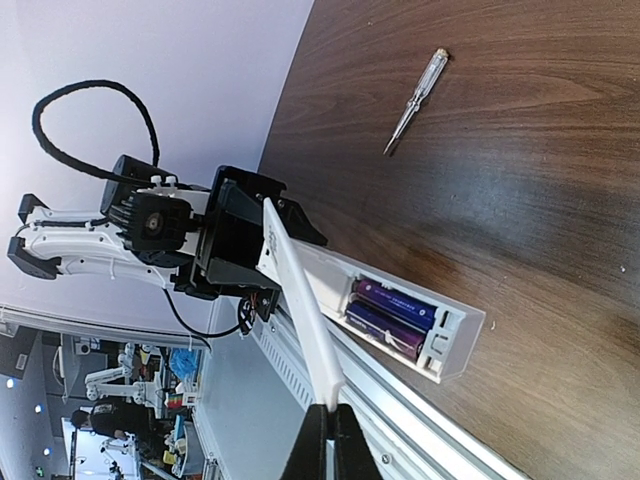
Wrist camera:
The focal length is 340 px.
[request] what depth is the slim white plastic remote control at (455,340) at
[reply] The camera is separated from the slim white plastic remote control at (455,340) by 0.111 meters.
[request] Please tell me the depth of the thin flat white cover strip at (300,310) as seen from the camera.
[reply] By my estimate, the thin flat white cover strip at (300,310) is 0.119 meters from the camera.
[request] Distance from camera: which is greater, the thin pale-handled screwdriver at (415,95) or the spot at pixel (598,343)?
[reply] In this photo, of the thin pale-handled screwdriver at (415,95) and the spot at pixel (598,343), the more distant one is the thin pale-handled screwdriver at (415,95).
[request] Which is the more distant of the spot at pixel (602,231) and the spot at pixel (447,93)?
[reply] In this photo, of the spot at pixel (602,231) and the spot at pixel (447,93), the more distant one is the spot at pixel (447,93).
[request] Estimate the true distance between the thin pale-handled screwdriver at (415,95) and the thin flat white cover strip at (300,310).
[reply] The estimated distance from the thin flat white cover strip at (300,310) to the thin pale-handled screwdriver at (415,95) is 0.289 meters.
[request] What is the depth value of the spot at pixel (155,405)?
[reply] In this image, the depth of the spot at pixel (155,405) is roughly 1.160 meters.
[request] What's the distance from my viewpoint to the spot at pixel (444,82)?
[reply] The estimated depth of the spot at pixel (444,82) from the camera is 0.303 meters.
